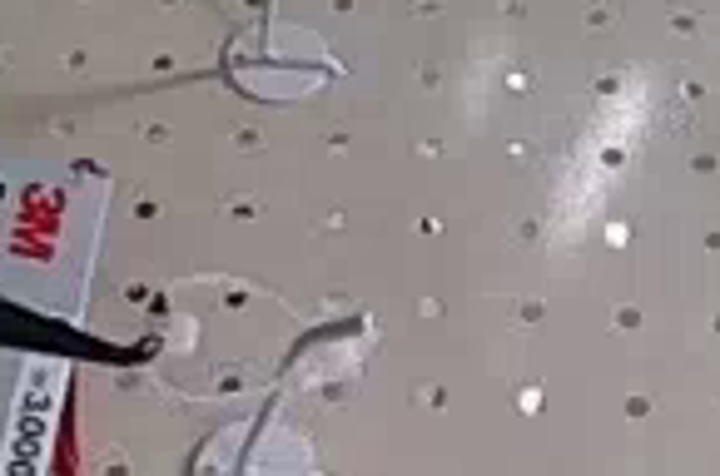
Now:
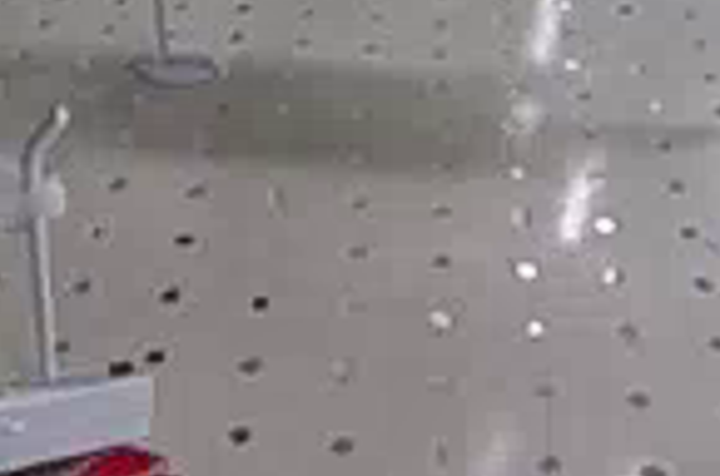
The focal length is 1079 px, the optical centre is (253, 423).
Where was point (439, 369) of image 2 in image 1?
[595, 5]
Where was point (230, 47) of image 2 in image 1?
out of view
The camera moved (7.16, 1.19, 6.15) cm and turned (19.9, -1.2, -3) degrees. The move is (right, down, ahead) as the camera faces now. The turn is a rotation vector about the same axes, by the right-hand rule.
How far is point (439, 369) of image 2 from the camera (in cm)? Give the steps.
In image 1: (595, 5)
Lens distortion: small
Without the rotation = (595, 5) rotated by (-19.9, 1.2, 3) degrees = (608, 415)
Shift in x = 608 - 439 = 169 px
Pixels from centre = 608 - 253 = 355 px
Depth = (focal length * move right - pixels from centre * move ahead) / shift = (1079 * 7.16 - 355 * 6.15) / 169 = (7725.64 - 2183.25) / 169 = 5542.39 / 169 = 32.8 cm
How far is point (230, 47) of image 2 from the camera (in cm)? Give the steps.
In image 1: out of view, so can't triangulate
Estimated depth ~ 45.9 cm
